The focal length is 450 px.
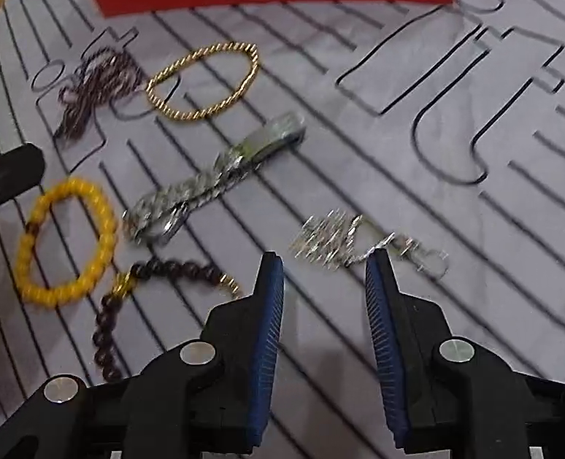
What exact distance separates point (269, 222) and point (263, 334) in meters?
0.095

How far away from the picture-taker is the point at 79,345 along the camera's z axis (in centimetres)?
17.9

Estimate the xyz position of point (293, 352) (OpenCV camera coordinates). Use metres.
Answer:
(0.003, 0.044, 0.159)

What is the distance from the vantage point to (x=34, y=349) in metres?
0.183

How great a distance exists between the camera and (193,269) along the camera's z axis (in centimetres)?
17.7

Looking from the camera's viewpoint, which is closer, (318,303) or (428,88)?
(318,303)

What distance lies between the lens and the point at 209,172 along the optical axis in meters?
0.194

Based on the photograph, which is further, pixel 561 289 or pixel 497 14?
pixel 497 14

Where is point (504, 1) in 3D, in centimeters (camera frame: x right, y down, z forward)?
(11.5, -11.6, 19.3)

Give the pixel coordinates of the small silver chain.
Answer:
(356, 242)

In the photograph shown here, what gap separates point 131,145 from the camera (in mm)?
215

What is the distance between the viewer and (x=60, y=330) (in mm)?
184

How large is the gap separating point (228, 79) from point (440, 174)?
114 millimetres

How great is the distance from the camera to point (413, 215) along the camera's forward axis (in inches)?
6.55

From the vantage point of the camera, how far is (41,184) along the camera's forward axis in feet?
0.724

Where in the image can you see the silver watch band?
[214, 187]

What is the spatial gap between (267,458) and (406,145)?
5.21 inches

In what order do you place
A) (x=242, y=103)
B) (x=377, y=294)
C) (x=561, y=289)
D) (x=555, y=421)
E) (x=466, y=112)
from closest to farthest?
(x=555, y=421)
(x=377, y=294)
(x=561, y=289)
(x=466, y=112)
(x=242, y=103)

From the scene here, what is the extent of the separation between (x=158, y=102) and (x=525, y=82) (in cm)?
17.9
